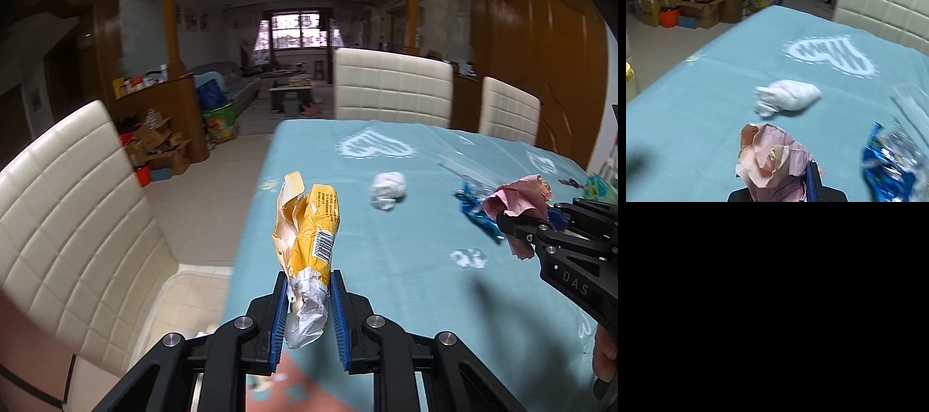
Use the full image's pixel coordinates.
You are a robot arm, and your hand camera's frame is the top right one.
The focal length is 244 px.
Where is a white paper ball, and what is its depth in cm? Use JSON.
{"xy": [786, 97], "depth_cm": 28.1}
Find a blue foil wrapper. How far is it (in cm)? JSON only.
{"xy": [884, 180], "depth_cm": 21.6}
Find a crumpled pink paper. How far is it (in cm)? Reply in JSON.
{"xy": [773, 168], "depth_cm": 9.0}
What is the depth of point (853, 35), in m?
0.50
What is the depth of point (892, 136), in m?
0.26
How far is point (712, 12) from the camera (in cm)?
205.5
